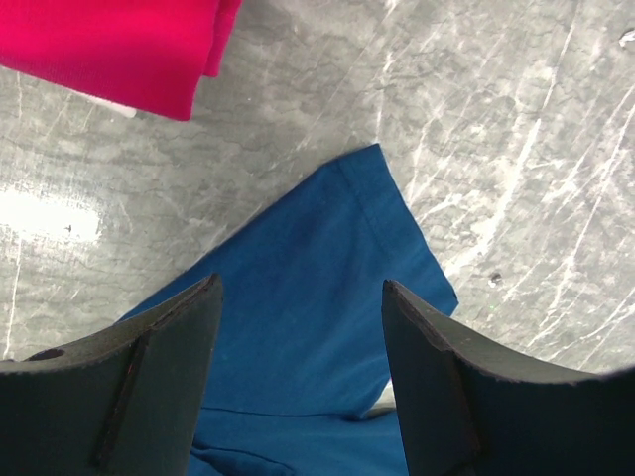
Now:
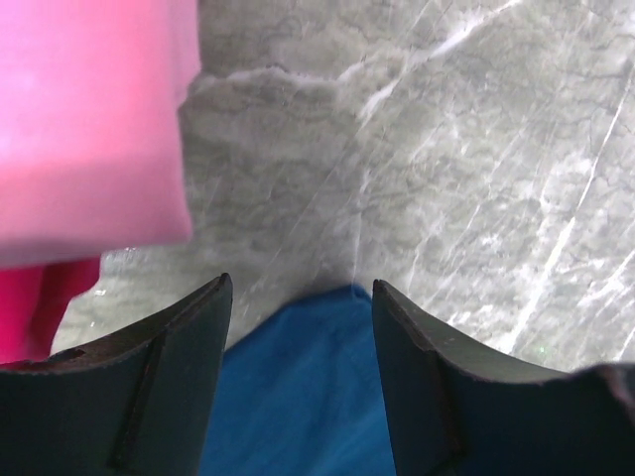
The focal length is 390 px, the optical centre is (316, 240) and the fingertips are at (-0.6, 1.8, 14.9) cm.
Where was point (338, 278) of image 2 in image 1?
[363, 145]
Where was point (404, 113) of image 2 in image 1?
[418, 7]
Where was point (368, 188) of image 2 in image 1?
[390, 69]
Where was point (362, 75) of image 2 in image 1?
out of view
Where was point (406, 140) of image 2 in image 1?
[419, 30]
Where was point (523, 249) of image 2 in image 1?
[502, 142]
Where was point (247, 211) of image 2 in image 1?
[299, 76]
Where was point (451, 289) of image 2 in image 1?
[448, 170]
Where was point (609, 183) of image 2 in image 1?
[565, 92]
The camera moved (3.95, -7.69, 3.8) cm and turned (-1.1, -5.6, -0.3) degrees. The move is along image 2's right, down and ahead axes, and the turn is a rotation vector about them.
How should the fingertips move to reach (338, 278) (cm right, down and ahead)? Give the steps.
Match in image 1: (363, 145)
Lens distortion: small
Without the rotation = (363, 145) rotated by (1.1, 5.6, 0.3) degrees = (403, 136)
Parallax in y = 136 - 278 = -142 px
Pixels from centre = 136 - 240 = -104 px
Depth = (focal length * move down - pixels from centre * move ahead) / parallax = (390 * (-7.69) - (-104) * 3.8) / (-142) = (-2999.1 - (-395.2)) / (-142) = -2603.9 / (-142) = 18.3 cm
Right of the camera = (x - centre x) * depth / focal length = (338 - 316) * 18.3 / 390 = 1.0 cm
Down from the camera = (y - centre y) * depth / focal length = (278 - 240) * 18.3 / 390 = 1.8 cm
Offset = (right, down, depth) - fingertips = (1.0, 1.8, 18.3) - (-0.6, 1.8, 14.9) = (1.6, 0.0, 3.4) cm
Between the fingers? no
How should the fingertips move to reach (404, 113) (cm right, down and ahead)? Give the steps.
Match in image 1: (418, 7)
Lens distortion: small
Without the rotation = (418, 7) rotated by (1.1, 5.6, 0.3) degrees = (463, -10)
Parallax in y = -10 - 113 = -123 px
Pixels from centre = -10 - 240 = -250 px
Depth = (focal length * move down - pixels from centre * move ahead) / parallax = (390 * (-7.69) - (-250) * 3.8) / (-123) = (-2999.1 - (-950)) / (-123) = -2049.1 / (-123) = 16.7 cm
Right of the camera = (x - centre x) * depth / focal length = (404 - 316) * 16.7 / 390 = 3.8 cm
Down from the camera = (y - centre y) * depth / focal length = (113 - 240) * 16.7 / 390 = -5.4 cm
Offset = (right, down, depth) - fingertips = (3.8, -5.4, 16.7) - (-0.6, 1.8, 14.9) = (4.4, -7.2, 1.8) cm
Between the fingers? no
